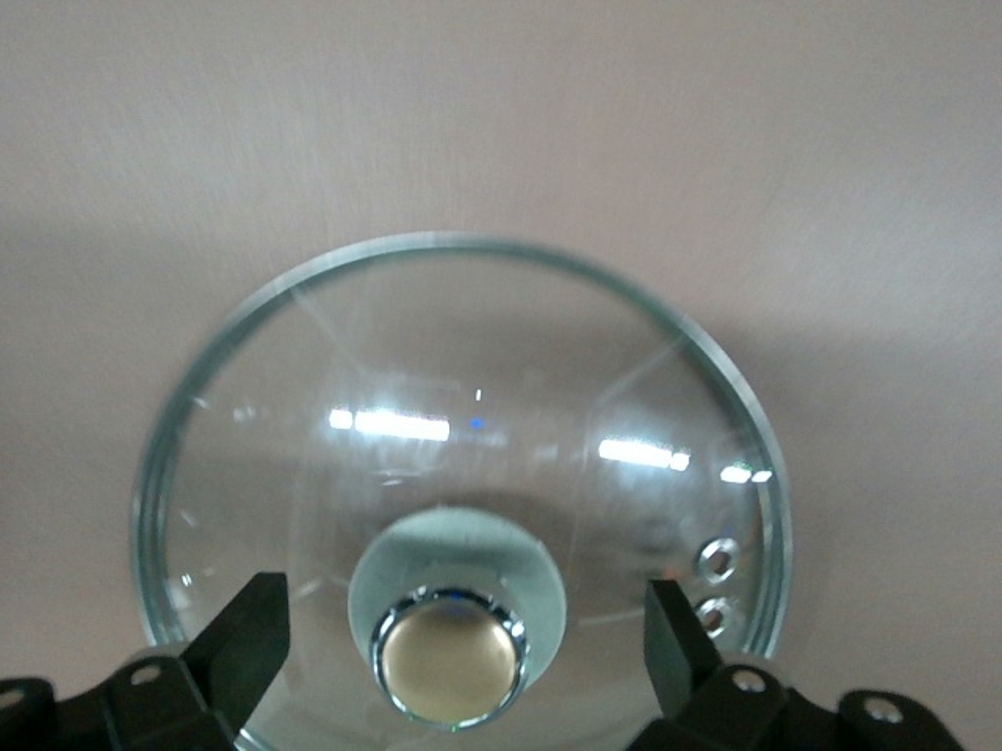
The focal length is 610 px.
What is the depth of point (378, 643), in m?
0.17
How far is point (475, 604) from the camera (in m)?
0.17
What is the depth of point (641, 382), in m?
0.22
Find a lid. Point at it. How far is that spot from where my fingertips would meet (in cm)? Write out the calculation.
Where the fingertips would meet: pixel (467, 611), depth ≈ 16.4 cm
Lid: pixel (412, 376), depth ≈ 21.6 cm
Forward = object depth - fingertip depth = 21.6 - 16.4 = 5.2 cm
Right of the fingertips ≈ -2.3 cm
Down from the fingertips ≈ -6.4 cm
Total distance = sqrt(forward^2 + right^2 + down^2) = sqrt(5.2^2 + (-2.3)^2 + (-6.4)^2) = 8.6 cm
